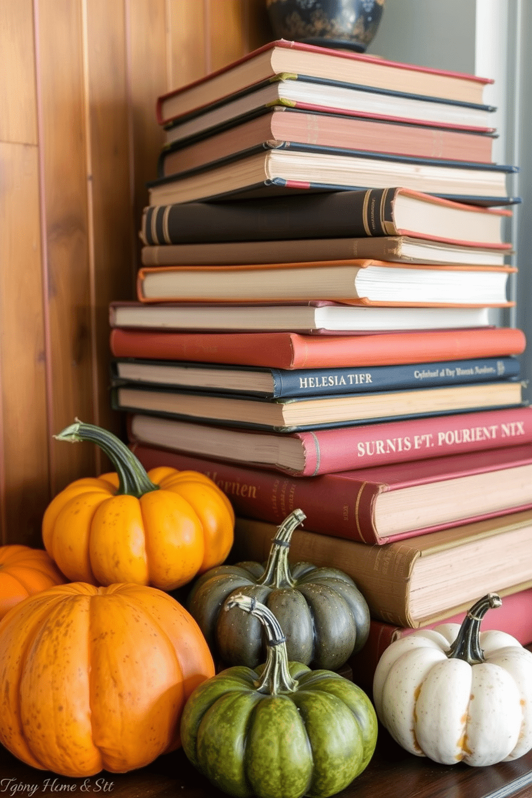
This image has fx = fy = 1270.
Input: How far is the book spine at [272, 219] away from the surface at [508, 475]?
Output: 22.1 cm
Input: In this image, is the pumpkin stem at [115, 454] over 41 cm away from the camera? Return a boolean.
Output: true
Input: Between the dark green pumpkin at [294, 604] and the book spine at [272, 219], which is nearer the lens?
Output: the dark green pumpkin
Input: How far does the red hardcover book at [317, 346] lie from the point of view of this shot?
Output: 75.8 cm
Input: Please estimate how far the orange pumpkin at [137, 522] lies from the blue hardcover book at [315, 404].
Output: 12.8 cm
